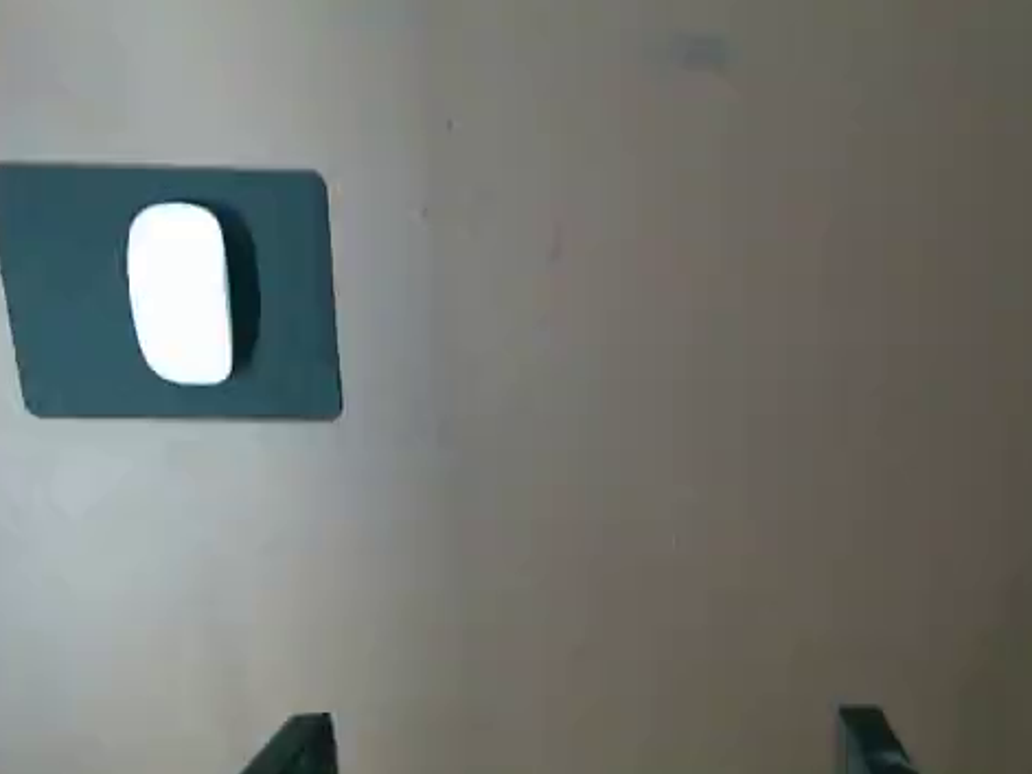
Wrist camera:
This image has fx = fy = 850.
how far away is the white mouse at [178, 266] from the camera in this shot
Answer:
Approximately 0.527 meters.
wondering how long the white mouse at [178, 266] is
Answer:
Approximately 0.114 meters.
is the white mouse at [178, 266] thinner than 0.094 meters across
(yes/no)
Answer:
Yes.
